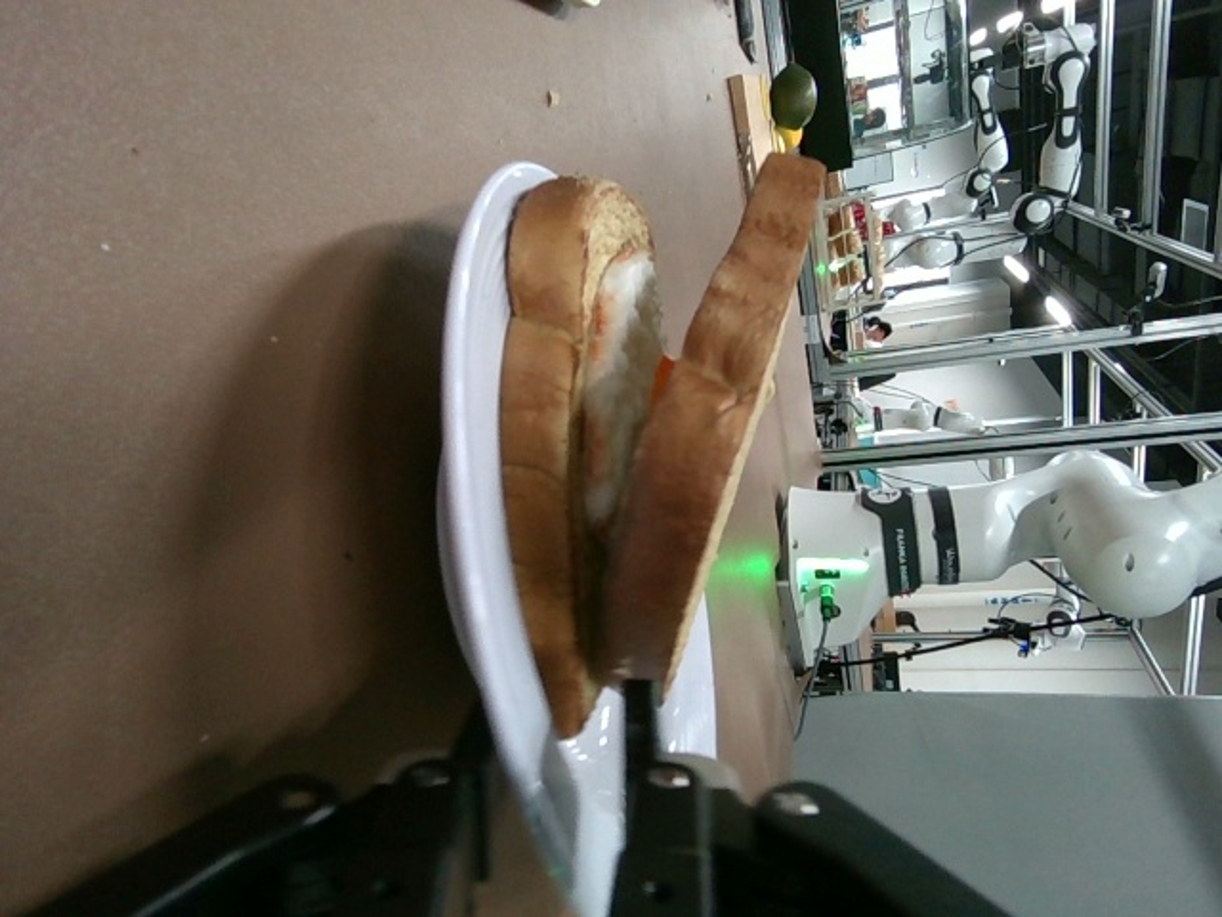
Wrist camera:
Operator: Planning a pinch grasp on the plain brown bread slice at (701, 421): how wide is it (centimeters)? Reply in plain English.
Robot: To grasp the plain brown bread slice at (701, 421), the gripper must open about 1.9cm.
Operator: What is the maximum extent of the plain brown bread slice at (701, 421) (centimeters)? Reply in plain English.
Robot: From one end to the other, the plain brown bread slice at (701, 421) is roughly 12.9cm.
Operator: what depth is the plain brown bread slice at (701, 421) at
Answer in centimeters. Reply in plain English.
Robot: Judging by eye, the plain brown bread slice at (701, 421) is 13.7cm from the camera.
Operator: Compute the norm of the vector from the plain brown bread slice at (701, 421) to the plate at (566, 782). Answer in centimeters. Reply in plain English.
Robot: The plate at (566, 782) lies at a distance from the plain brown bread slice at (701, 421) of about 7.0cm.
